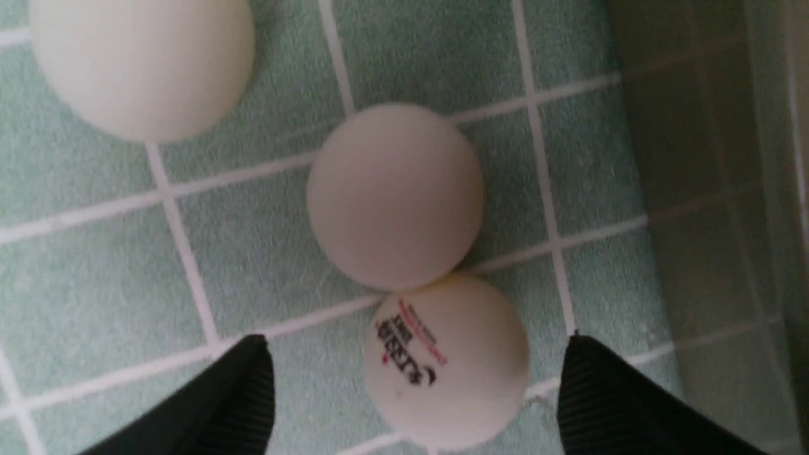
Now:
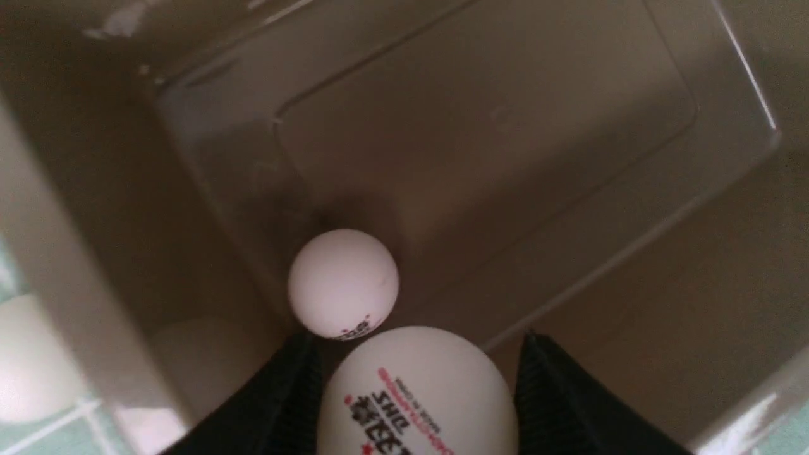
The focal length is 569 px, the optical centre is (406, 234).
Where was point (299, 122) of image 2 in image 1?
out of view
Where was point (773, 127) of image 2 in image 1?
out of view
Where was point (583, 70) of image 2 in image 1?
out of view
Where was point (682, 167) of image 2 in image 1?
out of view
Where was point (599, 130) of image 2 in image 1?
out of view
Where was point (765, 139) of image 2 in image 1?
out of view
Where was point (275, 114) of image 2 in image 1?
out of view
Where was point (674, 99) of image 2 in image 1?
out of view
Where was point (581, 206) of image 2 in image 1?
out of view
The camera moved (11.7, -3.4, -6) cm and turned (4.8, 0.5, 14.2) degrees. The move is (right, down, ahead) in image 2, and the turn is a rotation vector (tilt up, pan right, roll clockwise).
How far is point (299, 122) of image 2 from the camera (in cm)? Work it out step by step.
Match in image 1: out of view, so can't triangulate
Depth ~ 22.5 cm
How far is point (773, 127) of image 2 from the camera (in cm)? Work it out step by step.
Match in image 1: out of view, so can't triangulate
Depth ~ 28.1 cm
